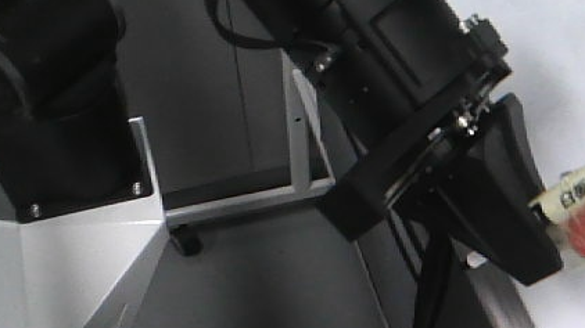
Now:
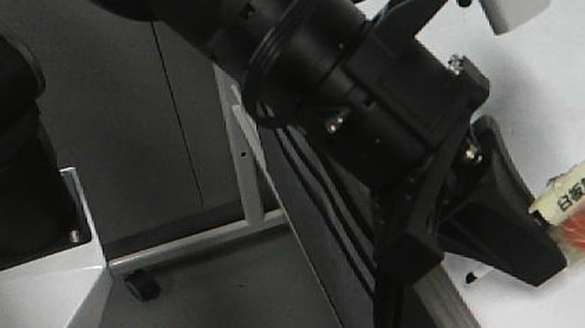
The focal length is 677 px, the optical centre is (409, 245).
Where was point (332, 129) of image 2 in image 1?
moved
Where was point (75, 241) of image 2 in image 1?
[137, 193]
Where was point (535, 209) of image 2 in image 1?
moved
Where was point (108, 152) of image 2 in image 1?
[167, 107]
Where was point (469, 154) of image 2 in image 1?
moved
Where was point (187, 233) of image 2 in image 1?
[234, 194]
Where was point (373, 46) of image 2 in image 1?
moved
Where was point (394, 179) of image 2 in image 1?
moved
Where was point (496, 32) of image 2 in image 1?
moved
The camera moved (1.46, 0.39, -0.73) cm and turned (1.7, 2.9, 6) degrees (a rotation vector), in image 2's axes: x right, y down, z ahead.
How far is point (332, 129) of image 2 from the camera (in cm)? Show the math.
Match in image 1: it moved, so can't triangulate
Depth ≈ 28.2 cm
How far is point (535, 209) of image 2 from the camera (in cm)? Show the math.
Match in image 1: it moved, so can't triangulate
Depth ≈ 32.0 cm
